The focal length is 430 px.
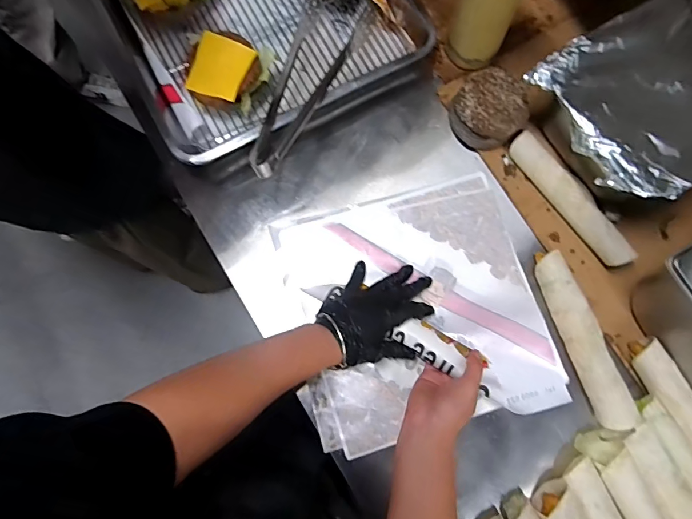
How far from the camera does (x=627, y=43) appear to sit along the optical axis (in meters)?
0.500

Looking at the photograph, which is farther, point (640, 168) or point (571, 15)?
point (571, 15)

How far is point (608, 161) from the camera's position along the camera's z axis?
46.8cm

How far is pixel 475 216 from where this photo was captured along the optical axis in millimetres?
567

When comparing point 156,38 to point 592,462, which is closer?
point 592,462

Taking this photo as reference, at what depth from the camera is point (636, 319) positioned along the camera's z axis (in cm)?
51.6

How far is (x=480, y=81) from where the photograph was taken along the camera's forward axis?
56.0 centimetres

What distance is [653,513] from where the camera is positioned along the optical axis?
1.492 feet

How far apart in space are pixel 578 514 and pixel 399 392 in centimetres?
23.8

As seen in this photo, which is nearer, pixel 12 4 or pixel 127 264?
pixel 12 4

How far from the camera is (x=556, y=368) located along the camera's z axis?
1.637 ft

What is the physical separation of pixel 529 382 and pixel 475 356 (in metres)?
0.076

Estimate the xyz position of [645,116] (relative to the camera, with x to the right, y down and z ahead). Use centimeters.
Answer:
(35.1, -16.7, 48.8)

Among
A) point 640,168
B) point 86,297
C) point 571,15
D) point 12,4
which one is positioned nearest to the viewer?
point 640,168

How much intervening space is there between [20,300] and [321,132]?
125.3cm

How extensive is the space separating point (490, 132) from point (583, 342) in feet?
0.949

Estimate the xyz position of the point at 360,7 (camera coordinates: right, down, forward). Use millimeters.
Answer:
(24, -371, 644)

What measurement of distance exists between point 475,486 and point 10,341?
1440mm

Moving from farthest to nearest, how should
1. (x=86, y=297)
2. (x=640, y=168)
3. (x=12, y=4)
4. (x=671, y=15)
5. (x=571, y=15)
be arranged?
(x=86, y=297) → (x=12, y=4) → (x=571, y=15) → (x=671, y=15) → (x=640, y=168)

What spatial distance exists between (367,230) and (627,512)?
1.482 ft

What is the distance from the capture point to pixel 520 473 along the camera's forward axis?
49.3cm

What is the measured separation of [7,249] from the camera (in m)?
1.378

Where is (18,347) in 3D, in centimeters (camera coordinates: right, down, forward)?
(-99.4, 27.1, 134.7)
